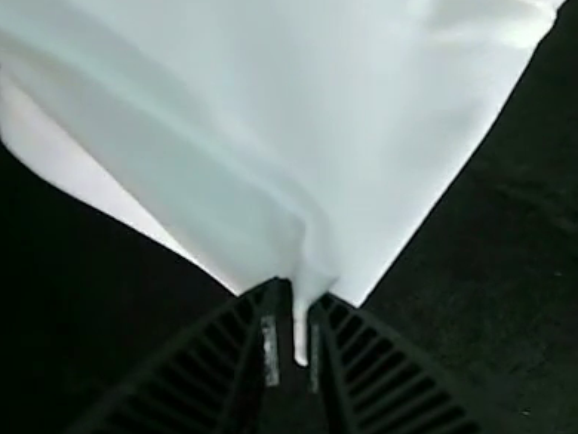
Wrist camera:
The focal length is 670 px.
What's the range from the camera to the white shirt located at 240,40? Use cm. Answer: about 18.0 cm
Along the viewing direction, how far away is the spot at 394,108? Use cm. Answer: about 18.4 cm
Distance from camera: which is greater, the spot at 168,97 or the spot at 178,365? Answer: the spot at 168,97
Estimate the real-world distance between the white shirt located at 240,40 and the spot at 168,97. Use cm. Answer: about 2.5 cm
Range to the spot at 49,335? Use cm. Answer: about 24.0 cm
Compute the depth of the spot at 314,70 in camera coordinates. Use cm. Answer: about 18.1 cm
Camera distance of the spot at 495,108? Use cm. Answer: about 18.9 cm
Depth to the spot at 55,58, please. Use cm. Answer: about 18.2 cm
